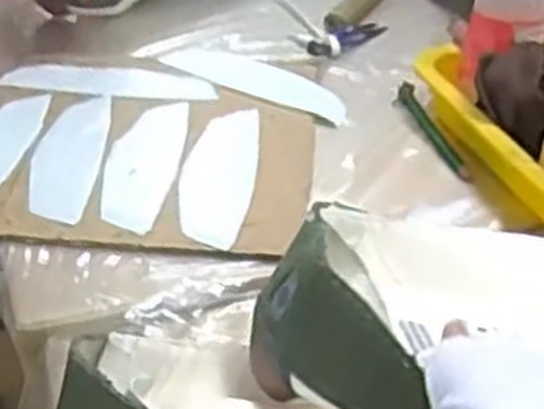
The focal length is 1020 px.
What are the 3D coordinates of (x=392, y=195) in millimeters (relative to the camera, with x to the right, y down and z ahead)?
(80, -6, 693)

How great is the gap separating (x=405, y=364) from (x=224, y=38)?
0.501 m

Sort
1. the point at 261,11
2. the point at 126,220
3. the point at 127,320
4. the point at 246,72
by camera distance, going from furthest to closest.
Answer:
1. the point at 261,11
2. the point at 246,72
3. the point at 126,220
4. the point at 127,320

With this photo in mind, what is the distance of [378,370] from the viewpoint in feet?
1.478

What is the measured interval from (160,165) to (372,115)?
0.562ft

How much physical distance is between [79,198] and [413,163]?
0.761 ft

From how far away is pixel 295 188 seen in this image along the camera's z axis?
0.693 metres

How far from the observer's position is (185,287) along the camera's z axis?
1.990 ft

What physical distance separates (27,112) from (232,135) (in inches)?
6.30

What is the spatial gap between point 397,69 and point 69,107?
10.39 inches

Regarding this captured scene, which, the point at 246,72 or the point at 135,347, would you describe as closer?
the point at 135,347

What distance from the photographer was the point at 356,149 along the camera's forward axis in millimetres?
737

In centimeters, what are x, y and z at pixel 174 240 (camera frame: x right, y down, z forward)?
(-6.2, 2.3, 64.4)

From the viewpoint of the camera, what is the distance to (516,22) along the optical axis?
71.8 cm

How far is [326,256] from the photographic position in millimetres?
503

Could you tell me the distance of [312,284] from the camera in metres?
0.483

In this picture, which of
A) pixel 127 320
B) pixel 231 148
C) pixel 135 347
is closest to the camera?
pixel 135 347

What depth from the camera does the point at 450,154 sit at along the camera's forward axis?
73.6cm

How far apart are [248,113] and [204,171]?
8.7 centimetres

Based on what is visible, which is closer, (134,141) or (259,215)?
(259,215)

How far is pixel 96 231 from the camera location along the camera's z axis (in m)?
0.648

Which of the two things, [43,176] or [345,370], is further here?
[43,176]

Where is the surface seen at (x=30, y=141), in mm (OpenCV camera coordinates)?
(-177, -46, 738)
